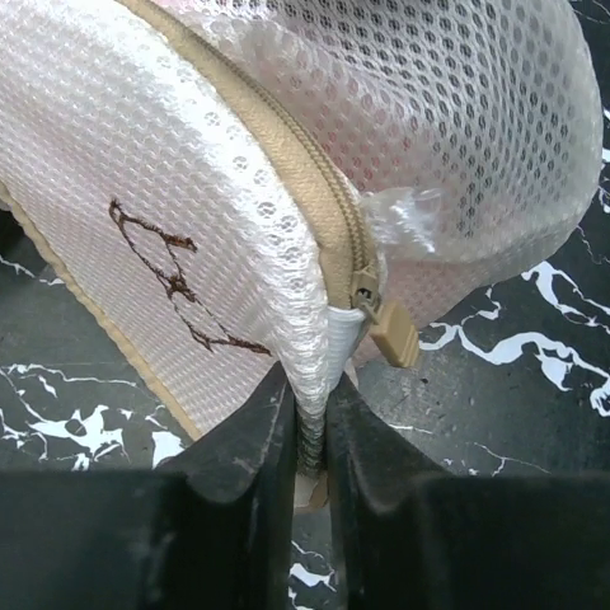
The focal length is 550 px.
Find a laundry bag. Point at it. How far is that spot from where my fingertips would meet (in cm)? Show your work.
Where the fingertips would meet: at (310, 380), depth ≈ 14.9 cm
Laundry bag: at (281, 165), depth ≈ 10.0 cm
Forward = object depth - fingertip depth = 10.0 - 14.9 = -4.9 cm
Right of the fingertips ≈ -0.5 cm
Down from the fingertips ≈ -4.5 cm
Total distance = √(forward² + right² + down²) = √((-4.9)² + (-0.5)² + (-4.5)²) = 6.7 cm
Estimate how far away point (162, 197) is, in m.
0.119
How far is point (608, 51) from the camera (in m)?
0.329
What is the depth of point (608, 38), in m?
0.331
